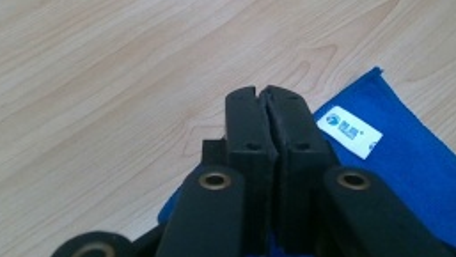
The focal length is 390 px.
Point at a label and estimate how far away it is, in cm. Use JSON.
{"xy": [348, 130], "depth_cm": 23.0}
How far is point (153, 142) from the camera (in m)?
0.230
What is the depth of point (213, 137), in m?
0.233
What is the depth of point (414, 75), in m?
0.257
